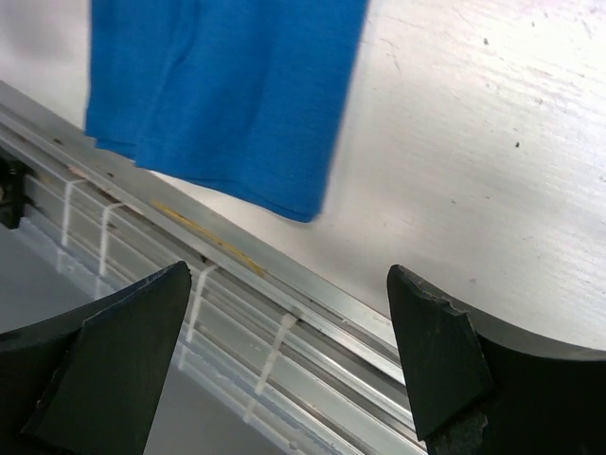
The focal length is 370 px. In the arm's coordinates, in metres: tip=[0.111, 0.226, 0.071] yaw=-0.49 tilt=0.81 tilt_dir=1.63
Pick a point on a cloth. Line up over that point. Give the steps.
Cloth: at (220, 94)
Spot straight below the gripper: (343, 244)
Error right in the image ≈ -0.058 m
Error up in the image ≈ 0.075 m
Image right, in the arm's axes = (cos(yaw), sin(yaw)) = (cos(-0.49), sin(-0.49)) = (0.882, -0.471)
Image up, in the arm's axes = (-sin(yaw), cos(yaw)) = (0.471, 0.882)
Move = error right × image right + error up × image up = -0.058 × (0.882, -0.471) + 0.075 × (0.471, 0.882) = (-0.016, 0.093) m
Target = tip + move = (0.111, 0.226) + (-0.016, 0.093) = (0.095, 0.319) m
Length of the move = √((-0.016)² + 0.093²) = 0.094 m
Lined up already (within 0.02 m)? 0.094 ≥ 0.02, so no
